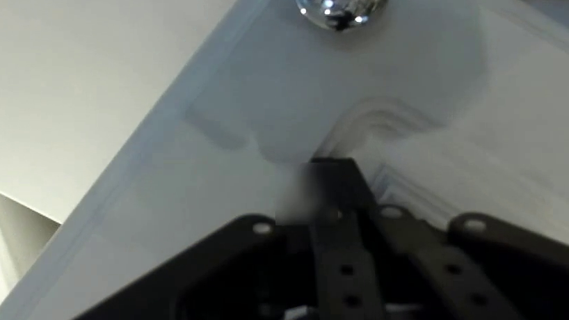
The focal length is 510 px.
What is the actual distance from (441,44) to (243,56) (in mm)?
72

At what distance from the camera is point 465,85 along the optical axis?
186mm

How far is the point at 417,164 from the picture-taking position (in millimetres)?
182

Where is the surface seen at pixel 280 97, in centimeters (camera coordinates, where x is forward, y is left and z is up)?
(18.1, 0.1, 2.3)

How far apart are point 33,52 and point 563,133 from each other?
545 millimetres

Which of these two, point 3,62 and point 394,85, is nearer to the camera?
point 394,85

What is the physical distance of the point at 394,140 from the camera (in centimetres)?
18.2

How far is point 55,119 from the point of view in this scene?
0.582 meters

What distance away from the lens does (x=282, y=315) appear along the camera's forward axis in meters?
0.127

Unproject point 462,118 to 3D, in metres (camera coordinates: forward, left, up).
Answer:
(0.185, -0.062, 0.015)

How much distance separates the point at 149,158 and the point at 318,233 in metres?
0.079

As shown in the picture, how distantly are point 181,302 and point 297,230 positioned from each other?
42 millimetres

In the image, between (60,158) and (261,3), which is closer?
(261,3)

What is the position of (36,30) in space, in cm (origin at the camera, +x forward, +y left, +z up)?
(55.5, 28.3, 14.7)

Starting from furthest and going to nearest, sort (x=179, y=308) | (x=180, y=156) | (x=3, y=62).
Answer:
(x=3, y=62) > (x=180, y=156) > (x=179, y=308)

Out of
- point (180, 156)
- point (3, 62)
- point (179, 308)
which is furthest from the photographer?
point (3, 62)

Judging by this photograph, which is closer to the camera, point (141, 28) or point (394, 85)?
point (394, 85)

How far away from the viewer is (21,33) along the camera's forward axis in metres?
0.552

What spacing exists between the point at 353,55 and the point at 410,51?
2.1 cm

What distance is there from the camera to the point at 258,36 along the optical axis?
183mm

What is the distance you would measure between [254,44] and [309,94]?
0.088 feet

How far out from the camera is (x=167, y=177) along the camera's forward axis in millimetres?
174

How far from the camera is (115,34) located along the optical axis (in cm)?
60.0
